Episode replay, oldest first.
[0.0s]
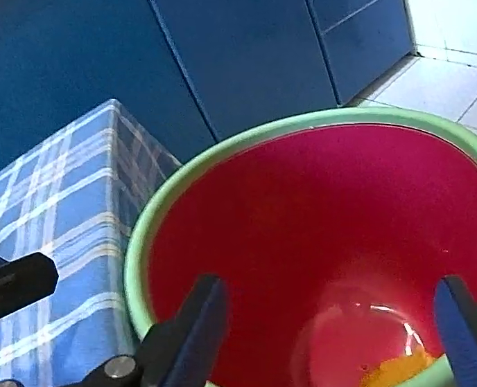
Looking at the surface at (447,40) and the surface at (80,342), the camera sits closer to the surface at (80,342).
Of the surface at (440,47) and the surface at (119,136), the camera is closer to the surface at (119,136).
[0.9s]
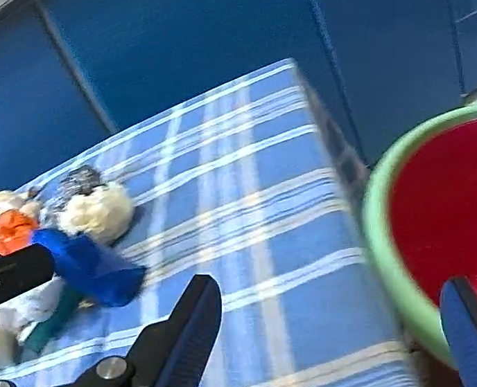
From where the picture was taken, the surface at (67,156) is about 29.8 inches away.
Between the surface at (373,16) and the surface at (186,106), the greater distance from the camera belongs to the surface at (373,16).
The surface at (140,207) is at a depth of 15.2 inches.
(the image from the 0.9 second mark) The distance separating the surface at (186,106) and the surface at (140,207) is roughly 7.2 inches.
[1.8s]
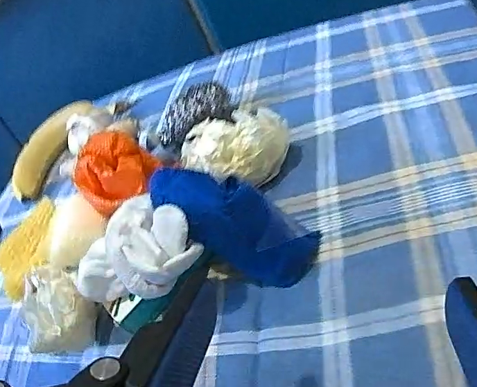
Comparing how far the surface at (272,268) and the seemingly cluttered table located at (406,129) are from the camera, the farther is the seemingly cluttered table located at (406,129).
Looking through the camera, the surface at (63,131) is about 18.0 inches away.
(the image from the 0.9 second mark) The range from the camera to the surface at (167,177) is 15.8 inches.
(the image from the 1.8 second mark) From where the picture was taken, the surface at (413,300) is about 7.0 inches away.
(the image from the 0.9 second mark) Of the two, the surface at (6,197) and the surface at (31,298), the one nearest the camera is the surface at (31,298).
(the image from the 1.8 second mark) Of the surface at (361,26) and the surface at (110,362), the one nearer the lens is the surface at (110,362).
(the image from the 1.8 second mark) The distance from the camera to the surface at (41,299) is 8.9 inches.
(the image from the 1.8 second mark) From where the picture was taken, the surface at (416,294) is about 7.1 inches away.
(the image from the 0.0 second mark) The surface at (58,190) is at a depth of 15.1 inches.
